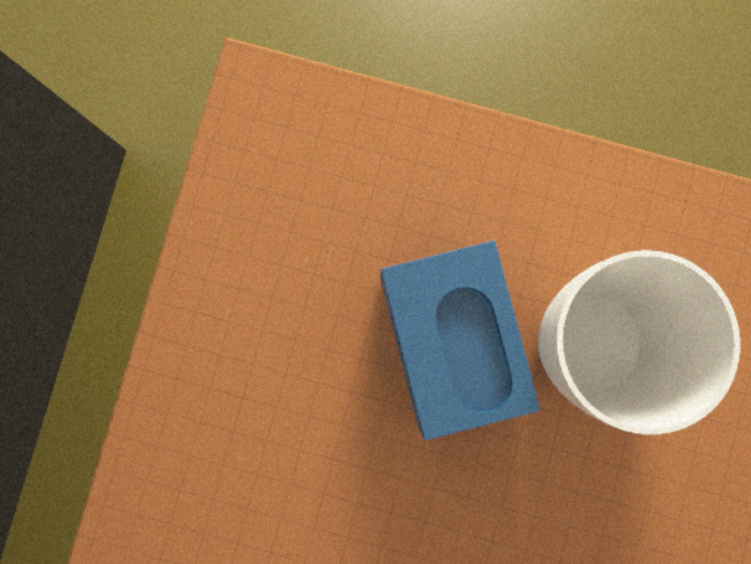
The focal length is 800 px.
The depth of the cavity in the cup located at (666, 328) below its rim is 11.5 centimetres.
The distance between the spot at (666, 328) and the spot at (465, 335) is 13.2 centimetres.
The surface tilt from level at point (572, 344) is 0 deg.
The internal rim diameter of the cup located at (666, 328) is 9.3 centimetres.
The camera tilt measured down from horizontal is 85 deg.
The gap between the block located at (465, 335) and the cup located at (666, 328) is 1.0 centimetres.
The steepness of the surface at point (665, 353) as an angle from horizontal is 80 deg.
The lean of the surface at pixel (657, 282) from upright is 6 deg.
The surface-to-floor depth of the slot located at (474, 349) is 1.0 centimetres.
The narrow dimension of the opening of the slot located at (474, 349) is 3.6 centimetres.
